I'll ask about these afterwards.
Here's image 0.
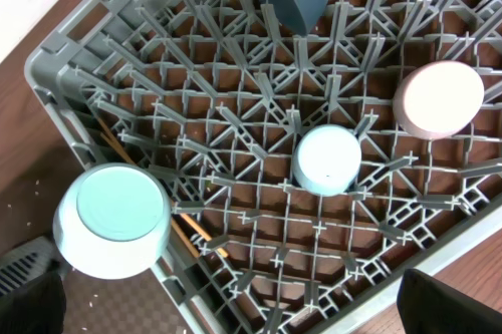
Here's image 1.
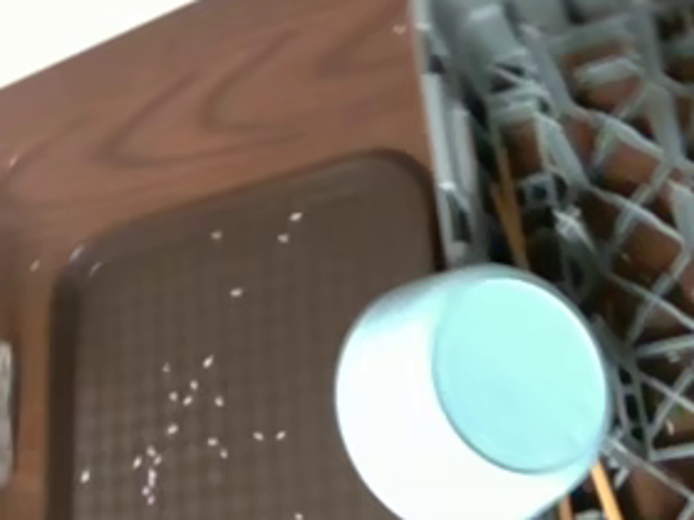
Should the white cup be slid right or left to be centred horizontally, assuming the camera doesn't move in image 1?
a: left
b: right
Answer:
a
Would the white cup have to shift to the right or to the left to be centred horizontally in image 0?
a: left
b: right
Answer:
b
